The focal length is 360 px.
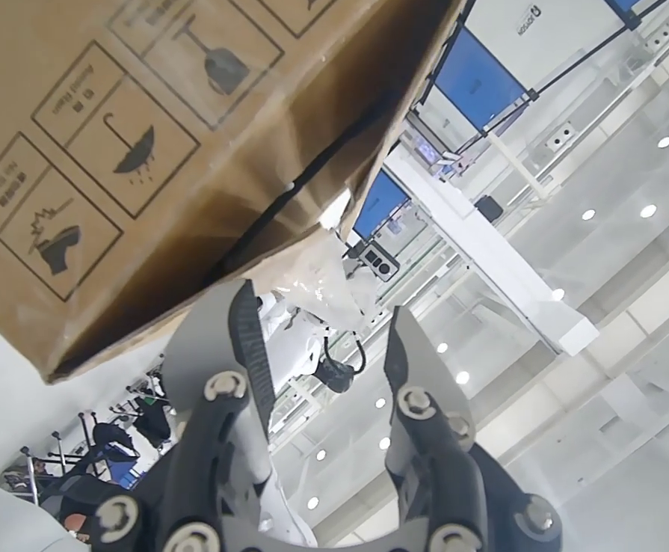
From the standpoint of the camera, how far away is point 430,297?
667.5cm

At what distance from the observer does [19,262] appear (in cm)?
11.8

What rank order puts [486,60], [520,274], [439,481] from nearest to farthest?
[439,481] < [486,60] < [520,274]

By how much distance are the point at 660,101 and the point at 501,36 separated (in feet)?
12.309

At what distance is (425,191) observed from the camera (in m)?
5.483

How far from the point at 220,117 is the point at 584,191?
655.6 cm

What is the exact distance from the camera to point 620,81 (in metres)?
4.869

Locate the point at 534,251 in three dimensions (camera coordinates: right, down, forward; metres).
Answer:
(3.097, -0.375, 5.635)

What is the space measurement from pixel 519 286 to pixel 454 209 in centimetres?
146.4

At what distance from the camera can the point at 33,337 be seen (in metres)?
0.119

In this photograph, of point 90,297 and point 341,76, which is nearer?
point 90,297

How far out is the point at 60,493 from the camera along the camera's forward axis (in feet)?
8.266

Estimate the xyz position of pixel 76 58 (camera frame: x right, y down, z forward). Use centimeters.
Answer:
(-8.4, -7.1, 11.6)

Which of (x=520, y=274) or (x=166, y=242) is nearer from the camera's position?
(x=166, y=242)

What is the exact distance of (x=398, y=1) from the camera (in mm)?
130

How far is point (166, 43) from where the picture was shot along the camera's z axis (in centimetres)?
11.7

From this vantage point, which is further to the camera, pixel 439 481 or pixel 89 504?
pixel 89 504

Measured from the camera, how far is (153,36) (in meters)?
0.116

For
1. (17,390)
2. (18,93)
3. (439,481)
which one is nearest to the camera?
(439,481)

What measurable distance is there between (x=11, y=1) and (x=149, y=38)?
1.99 inches

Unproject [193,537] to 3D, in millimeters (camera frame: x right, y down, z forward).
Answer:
(-25, 47, 57)

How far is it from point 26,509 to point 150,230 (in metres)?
0.635
